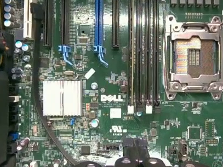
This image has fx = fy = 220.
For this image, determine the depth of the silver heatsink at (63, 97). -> Approximately 0.257 metres
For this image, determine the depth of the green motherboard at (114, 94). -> Approximately 0.263 metres
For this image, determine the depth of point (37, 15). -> Approximately 0.246 metres
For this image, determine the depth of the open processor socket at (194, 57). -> Approximately 0.257 metres
